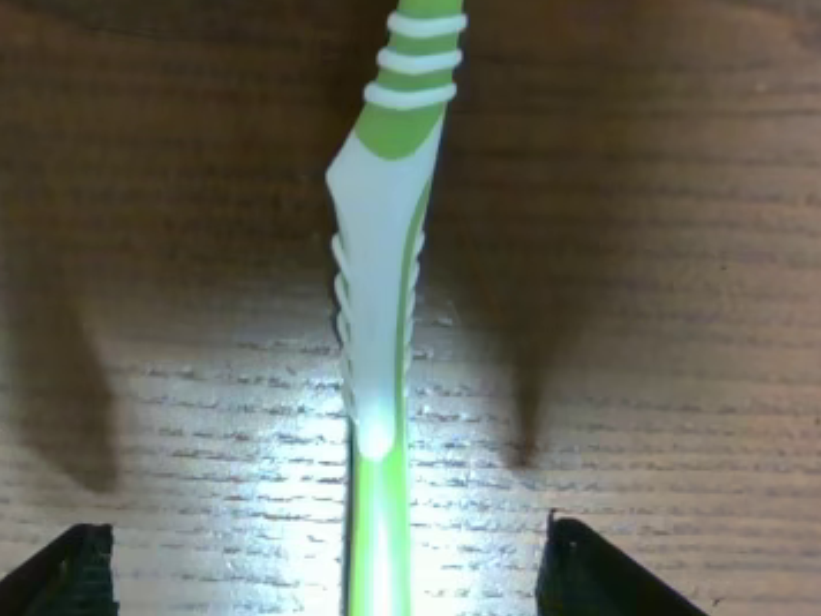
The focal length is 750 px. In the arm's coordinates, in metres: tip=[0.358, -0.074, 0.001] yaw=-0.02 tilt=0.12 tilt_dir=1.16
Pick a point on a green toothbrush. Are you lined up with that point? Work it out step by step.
Green toothbrush: at (379, 178)
Spot straight below the gripper: (302, 501)
Error right in the picture ≈ 0.007 m
Error up in the picture ≈ 0.048 m
Picture right, in the arm's axes = (cos(yaw), sin(yaw)) = (cos(-0.02), sin(-0.02)) = (1.000, -0.020)
Picture up, in the arm's axes = (-sin(yaw), cos(yaw)) = (0.020, 1.000)
Move = error right × picture right + error up × picture up = 0.007 × (1.000, -0.020) + 0.048 × (0.020, 1.000) = (0.008, 0.048) m
New position = tip + move = (0.358, -0.074) + (0.008, 0.048) = (0.366, -0.026) m
Length of the move = √(0.008² + 0.048²) = 0.049 m
Lined up (within 0.02 m)? 0.049 ≥ 0.02, so no
